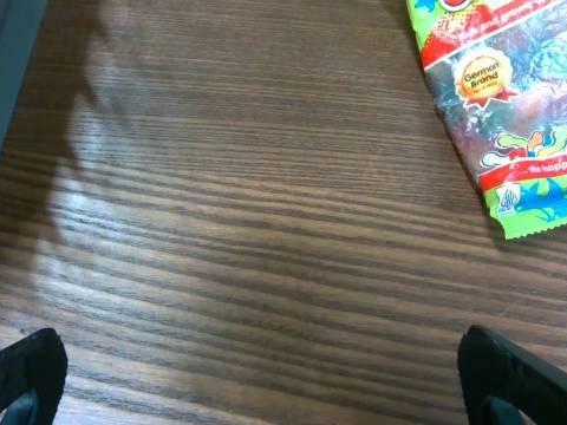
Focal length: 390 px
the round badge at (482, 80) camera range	18.3 cm
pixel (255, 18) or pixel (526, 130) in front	Pixel (526, 130)
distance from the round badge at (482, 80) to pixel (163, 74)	15.6 cm
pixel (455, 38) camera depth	18.5 cm
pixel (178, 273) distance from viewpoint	16.7 cm
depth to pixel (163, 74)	19.5 cm
